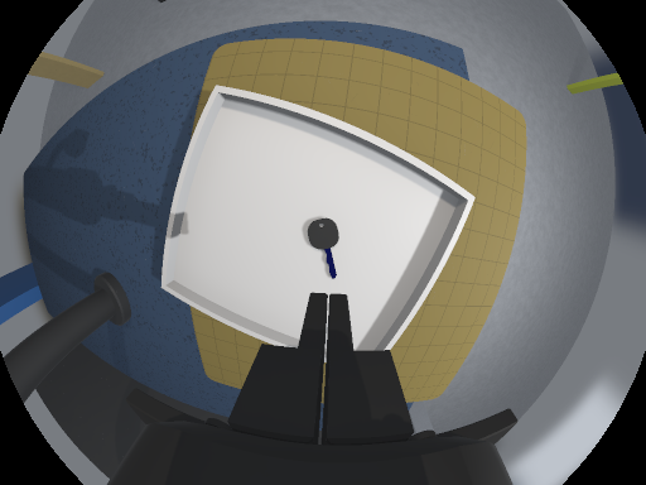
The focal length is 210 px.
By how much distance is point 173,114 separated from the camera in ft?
0.525

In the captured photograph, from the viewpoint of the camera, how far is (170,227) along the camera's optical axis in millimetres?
171

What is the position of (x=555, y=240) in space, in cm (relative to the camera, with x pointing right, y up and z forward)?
(201.3, 1.6, 102.6)

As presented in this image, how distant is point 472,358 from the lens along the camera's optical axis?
128.7cm

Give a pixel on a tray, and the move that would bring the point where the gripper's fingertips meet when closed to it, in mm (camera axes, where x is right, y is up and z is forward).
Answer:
(273, 205), offset (-46, 67, 75)

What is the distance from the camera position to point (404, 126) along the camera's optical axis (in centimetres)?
16.4

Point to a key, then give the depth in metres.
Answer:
(324, 239), 0.184 metres

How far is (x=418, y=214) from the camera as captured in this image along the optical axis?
0.180 meters

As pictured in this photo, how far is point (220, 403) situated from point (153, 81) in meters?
0.499

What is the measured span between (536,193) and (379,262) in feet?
5.674

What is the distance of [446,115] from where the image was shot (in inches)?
6.23

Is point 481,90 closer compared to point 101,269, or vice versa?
point 481,90

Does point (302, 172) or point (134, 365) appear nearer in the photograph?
point (302, 172)

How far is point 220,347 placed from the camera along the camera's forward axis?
228mm

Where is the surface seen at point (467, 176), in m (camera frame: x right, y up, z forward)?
(0.146, 0.067, 0.172)

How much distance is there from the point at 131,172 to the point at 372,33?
1.037ft

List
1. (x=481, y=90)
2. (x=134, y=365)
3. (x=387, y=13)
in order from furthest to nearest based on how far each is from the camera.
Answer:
1. (x=387, y=13)
2. (x=134, y=365)
3. (x=481, y=90)

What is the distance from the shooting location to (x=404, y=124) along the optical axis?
16.3cm

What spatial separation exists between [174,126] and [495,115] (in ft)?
1.165
